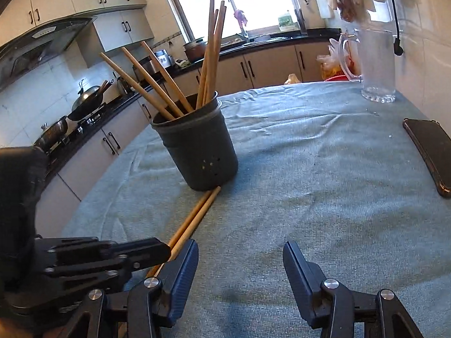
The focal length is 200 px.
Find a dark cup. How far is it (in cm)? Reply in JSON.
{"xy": [197, 141], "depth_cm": 19.5}
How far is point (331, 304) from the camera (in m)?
0.066
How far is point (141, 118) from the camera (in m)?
1.221
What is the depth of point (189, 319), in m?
0.135
